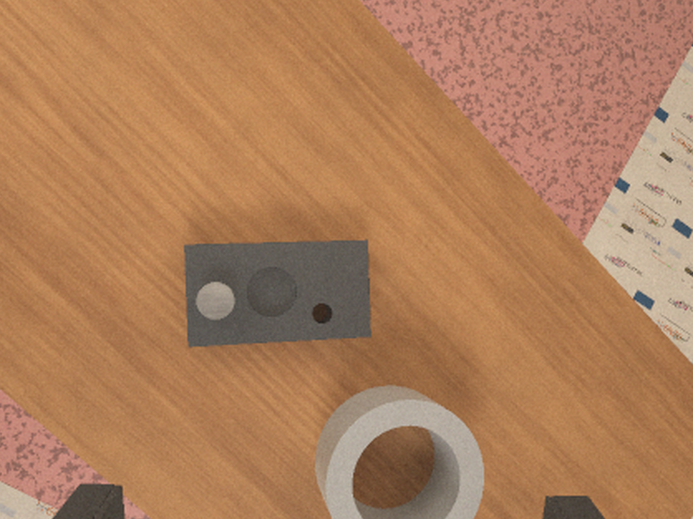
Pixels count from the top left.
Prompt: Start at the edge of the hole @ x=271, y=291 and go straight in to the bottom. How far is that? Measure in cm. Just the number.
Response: 0.6

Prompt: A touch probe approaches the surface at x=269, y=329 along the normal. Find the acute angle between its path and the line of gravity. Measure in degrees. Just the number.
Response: 0

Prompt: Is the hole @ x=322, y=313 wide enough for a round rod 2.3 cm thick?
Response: no

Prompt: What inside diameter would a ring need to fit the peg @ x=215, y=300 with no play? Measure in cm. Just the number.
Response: 2.5

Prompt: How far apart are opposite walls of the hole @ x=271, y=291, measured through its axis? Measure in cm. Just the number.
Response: 3.5

